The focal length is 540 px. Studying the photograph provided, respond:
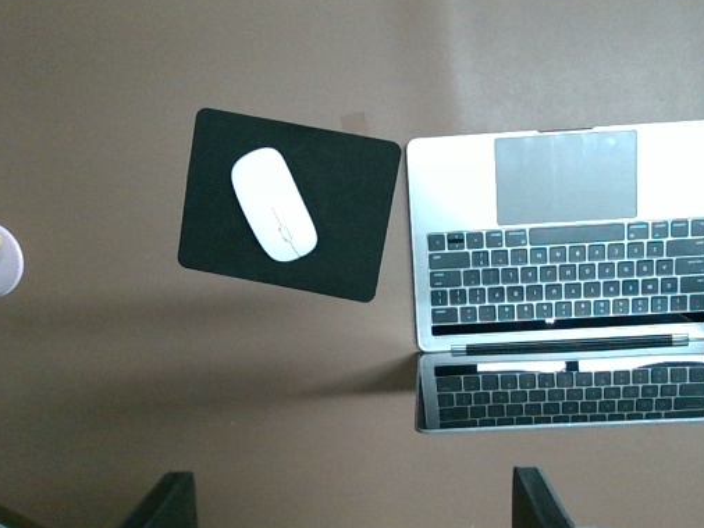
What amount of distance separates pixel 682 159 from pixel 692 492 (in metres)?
0.343

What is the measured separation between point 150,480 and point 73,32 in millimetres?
470

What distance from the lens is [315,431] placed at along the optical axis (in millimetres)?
569

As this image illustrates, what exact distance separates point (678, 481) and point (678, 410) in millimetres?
265

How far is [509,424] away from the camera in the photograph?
33.5 cm

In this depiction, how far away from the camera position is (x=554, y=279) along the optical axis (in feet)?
1.689

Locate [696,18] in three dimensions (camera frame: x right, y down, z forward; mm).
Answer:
(319, -228, 479)

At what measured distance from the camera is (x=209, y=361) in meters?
0.575

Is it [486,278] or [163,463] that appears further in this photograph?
[163,463]

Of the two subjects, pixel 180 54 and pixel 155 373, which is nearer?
pixel 180 54

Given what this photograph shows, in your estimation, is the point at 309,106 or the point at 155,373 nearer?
the point at 309,106

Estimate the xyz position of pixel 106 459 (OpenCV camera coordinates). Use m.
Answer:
(-0.268, 0.215, 0.602)

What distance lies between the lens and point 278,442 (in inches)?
22.66

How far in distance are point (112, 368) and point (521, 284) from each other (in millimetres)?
437

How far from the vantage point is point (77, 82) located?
55.9 cm

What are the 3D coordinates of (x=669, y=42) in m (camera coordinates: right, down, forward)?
(0.296, -0.207, 0.484)

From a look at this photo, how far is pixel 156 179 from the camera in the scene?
56.0 cm

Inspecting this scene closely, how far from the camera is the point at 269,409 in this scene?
0.573 meters

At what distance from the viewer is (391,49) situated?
1.697ft

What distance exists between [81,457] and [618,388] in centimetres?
55.6

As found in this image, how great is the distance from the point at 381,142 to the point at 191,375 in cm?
31.3
